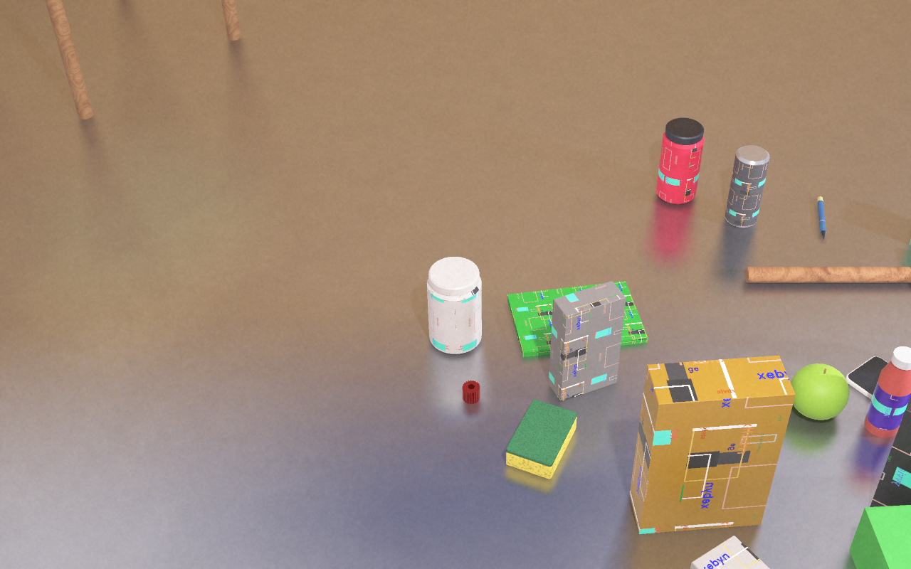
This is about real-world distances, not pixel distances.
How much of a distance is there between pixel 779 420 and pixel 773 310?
0.456 meters

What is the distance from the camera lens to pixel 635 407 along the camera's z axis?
1.562m

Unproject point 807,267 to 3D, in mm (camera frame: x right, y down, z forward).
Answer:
(546, -27, 1741)

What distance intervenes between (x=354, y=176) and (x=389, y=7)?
0.625 m

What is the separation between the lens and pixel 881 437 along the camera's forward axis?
4.965 ft

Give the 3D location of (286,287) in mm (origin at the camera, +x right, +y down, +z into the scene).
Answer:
(-266, 5, 1764)

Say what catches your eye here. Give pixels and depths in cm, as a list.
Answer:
- gear (471,392): 155.8 cm
- can (746,185): 179.4 cm

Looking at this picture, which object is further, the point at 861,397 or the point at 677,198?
the point at 677,198

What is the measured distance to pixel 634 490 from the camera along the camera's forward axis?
1.414 metres

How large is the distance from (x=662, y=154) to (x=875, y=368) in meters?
0.497

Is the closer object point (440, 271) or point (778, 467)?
point (778, 467)

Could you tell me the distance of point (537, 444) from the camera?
147.4cm

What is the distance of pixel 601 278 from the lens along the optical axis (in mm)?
1767

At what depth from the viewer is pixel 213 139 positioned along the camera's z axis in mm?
2079

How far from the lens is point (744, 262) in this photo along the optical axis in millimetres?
1790

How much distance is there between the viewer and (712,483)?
52.98 inches

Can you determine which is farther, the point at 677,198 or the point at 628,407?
the point at 677,198

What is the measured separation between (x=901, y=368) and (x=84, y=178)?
1.382m
